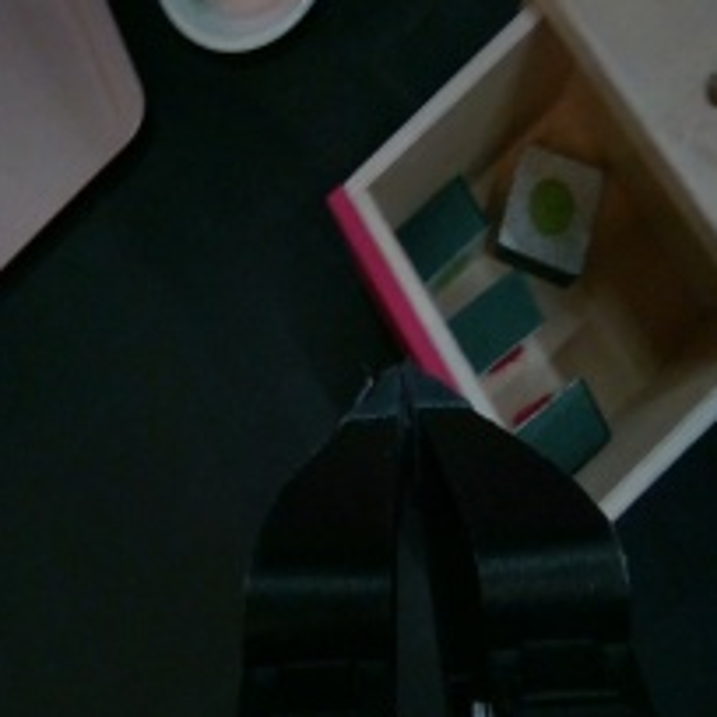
Prompt: Give the pixel coordinates of an open tray. If something is missing from the image, reply null.
Response: (550, 233)

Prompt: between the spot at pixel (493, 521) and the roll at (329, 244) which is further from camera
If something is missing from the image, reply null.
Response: null

